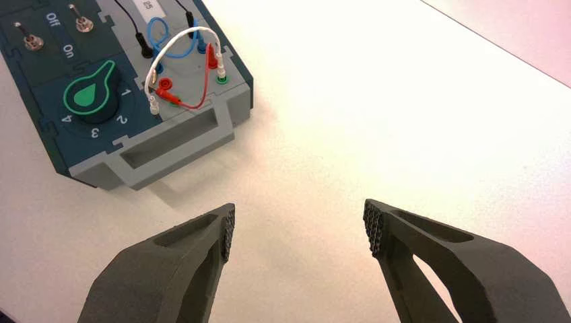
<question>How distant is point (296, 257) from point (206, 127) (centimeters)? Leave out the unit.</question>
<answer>18.5</answer>
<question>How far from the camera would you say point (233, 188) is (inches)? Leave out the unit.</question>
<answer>14.2</answer>
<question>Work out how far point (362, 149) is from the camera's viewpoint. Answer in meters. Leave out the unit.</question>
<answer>0.385</answer>
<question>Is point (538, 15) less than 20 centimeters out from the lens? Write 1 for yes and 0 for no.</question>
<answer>0</answer>
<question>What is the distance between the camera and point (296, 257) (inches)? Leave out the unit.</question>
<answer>13.3</answer>
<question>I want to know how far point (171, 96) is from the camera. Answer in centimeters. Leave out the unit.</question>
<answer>29.8</answer>
